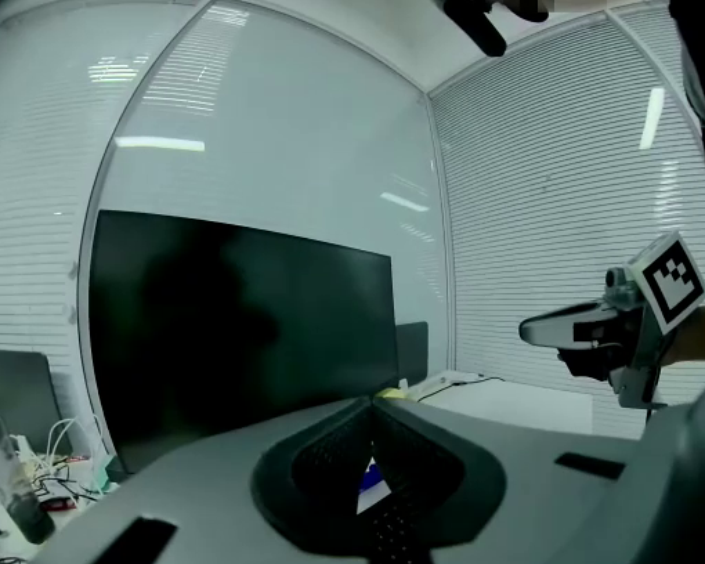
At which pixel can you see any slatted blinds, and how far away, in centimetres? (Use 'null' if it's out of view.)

x=556, y=192, 55.0 centimeters

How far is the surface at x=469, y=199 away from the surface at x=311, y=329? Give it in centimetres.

That's roughly 93.3 centimeters.

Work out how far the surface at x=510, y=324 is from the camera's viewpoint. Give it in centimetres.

I'd say 69.8 centimeters.

